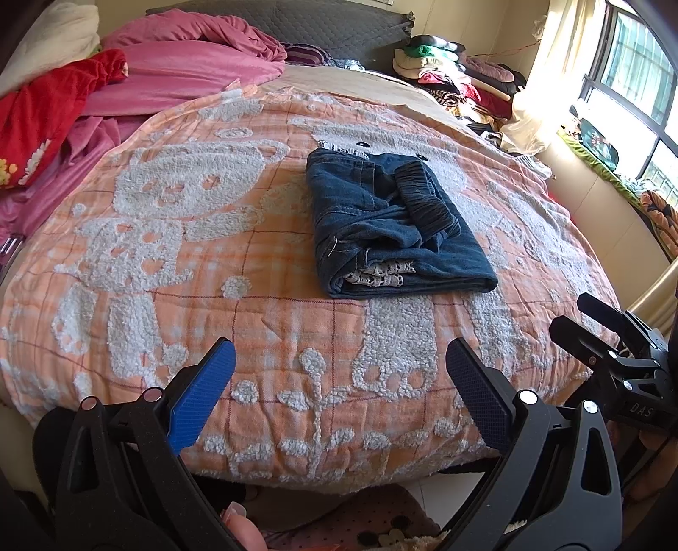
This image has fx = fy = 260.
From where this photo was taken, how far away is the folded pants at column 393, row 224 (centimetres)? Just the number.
19.4
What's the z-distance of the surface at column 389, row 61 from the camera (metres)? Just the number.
1.570
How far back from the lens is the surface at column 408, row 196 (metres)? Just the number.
0.229
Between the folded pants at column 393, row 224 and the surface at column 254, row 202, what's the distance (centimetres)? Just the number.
16.2
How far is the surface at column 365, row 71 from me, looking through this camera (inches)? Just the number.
54.4
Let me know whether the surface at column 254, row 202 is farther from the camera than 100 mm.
Yes.
